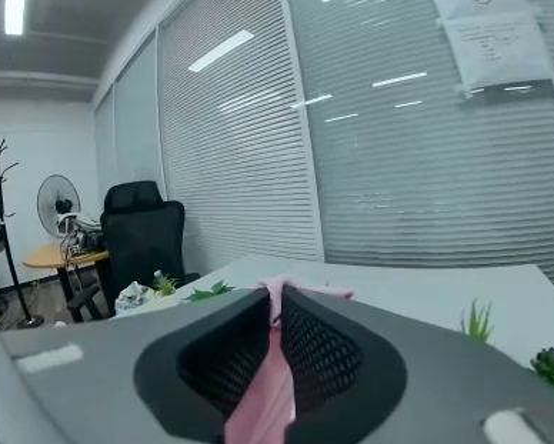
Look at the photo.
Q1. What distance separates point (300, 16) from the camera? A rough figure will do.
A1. 24 inches.

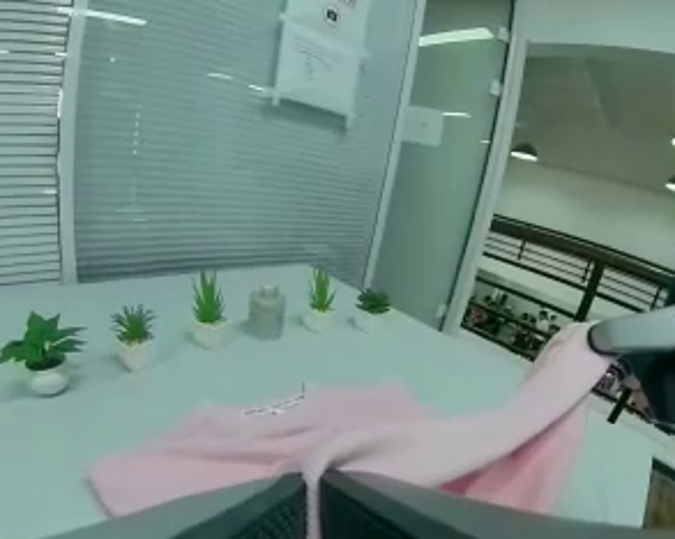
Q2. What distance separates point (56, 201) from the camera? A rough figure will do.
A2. 26 inches.

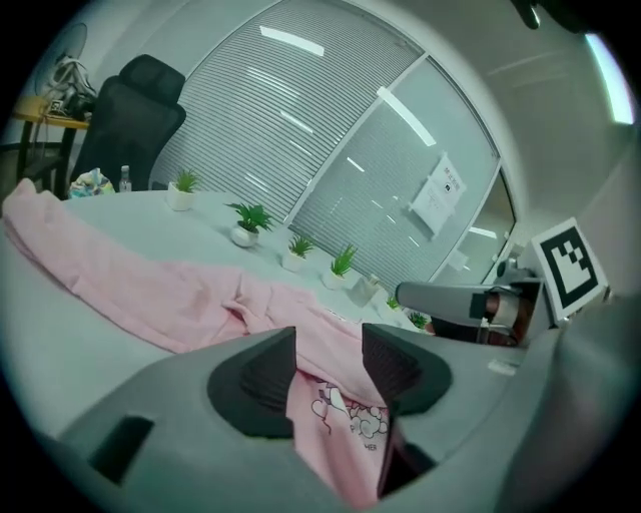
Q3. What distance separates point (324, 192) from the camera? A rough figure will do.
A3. 30 inches.

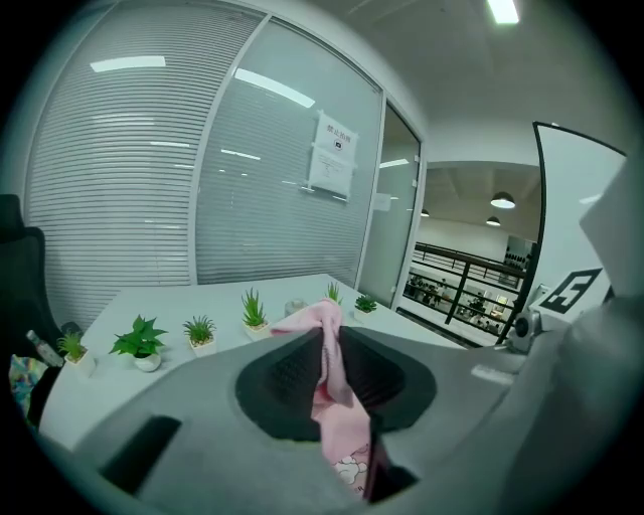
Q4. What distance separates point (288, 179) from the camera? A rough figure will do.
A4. 28 inches.

